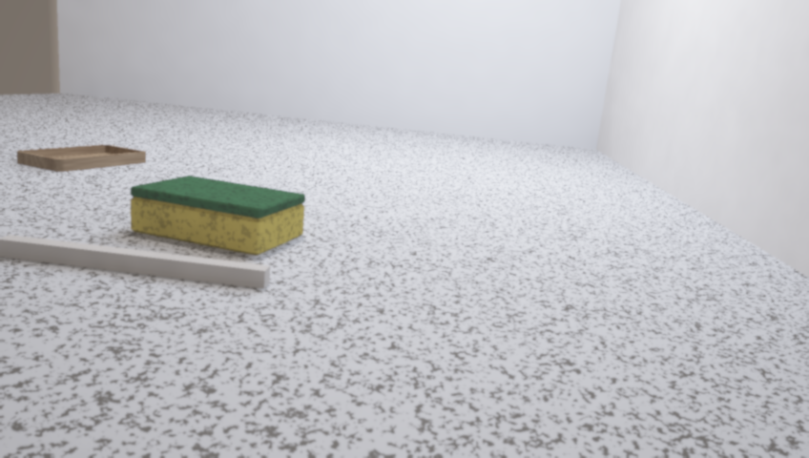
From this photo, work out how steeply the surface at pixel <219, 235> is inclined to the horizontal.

90°

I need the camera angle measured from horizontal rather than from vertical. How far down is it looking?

14°

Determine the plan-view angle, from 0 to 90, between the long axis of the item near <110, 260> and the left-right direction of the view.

5°

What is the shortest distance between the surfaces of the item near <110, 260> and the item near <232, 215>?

4.0 centimeters

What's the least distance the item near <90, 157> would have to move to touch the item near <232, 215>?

18.1 centimeters

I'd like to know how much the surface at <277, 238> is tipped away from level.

89°

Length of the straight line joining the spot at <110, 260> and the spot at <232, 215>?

7.0 centimeters

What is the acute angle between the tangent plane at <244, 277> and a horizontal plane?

90°

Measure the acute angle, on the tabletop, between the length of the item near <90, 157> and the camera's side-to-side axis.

66°

